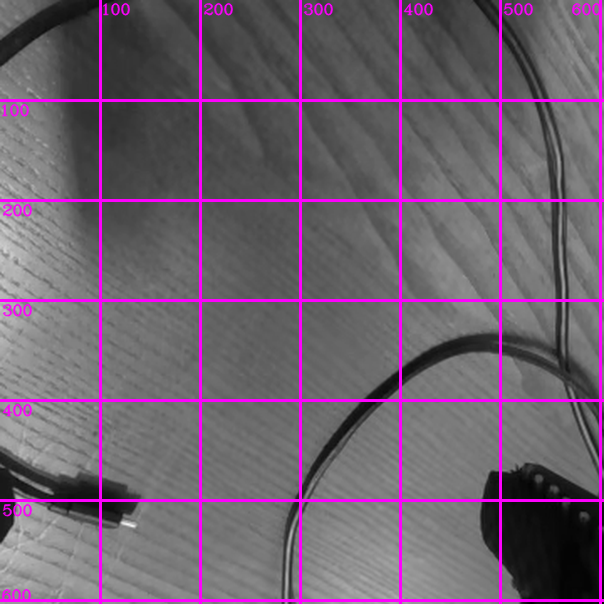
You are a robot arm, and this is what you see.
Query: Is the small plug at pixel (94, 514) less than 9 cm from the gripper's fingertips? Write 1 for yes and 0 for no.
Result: 0
